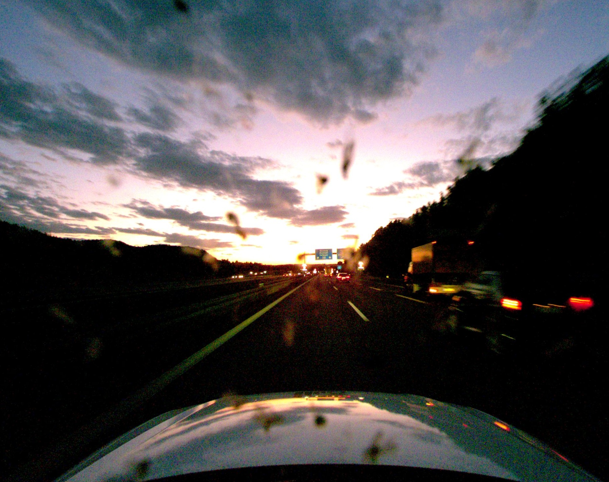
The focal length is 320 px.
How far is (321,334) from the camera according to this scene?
7479 mm

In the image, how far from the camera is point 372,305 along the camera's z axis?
45.9ft

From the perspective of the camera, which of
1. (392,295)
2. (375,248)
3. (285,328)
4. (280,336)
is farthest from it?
(375,248)

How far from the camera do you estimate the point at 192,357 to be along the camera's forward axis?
5.68m

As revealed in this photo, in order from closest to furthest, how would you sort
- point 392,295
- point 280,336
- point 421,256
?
point 280,336 → point 421,256 → point 392,295

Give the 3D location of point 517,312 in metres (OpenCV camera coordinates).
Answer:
(3.35, 1.10, 4.90)

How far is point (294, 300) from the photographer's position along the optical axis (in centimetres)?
1694

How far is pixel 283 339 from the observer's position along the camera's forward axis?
7.09 m

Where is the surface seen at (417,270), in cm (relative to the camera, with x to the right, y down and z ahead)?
(657, 170, 1846)

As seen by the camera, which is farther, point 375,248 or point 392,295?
point 375,248

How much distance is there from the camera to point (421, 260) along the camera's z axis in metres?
17.8

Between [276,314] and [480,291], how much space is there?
7027mm

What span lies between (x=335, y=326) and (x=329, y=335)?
4.43ft

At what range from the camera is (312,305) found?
1428cm

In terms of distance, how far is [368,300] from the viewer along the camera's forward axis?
53.8 feet

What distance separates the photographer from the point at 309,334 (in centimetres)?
760

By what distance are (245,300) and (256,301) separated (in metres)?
1.71

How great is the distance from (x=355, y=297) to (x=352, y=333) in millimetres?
10930

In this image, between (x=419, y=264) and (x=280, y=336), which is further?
(x=419, y=264)

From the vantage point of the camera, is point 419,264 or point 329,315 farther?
point 419,264

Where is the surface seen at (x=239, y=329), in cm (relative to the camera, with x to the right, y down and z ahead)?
(-174, 233, 845)

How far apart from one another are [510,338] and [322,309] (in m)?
8.23

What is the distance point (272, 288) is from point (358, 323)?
1500 cm
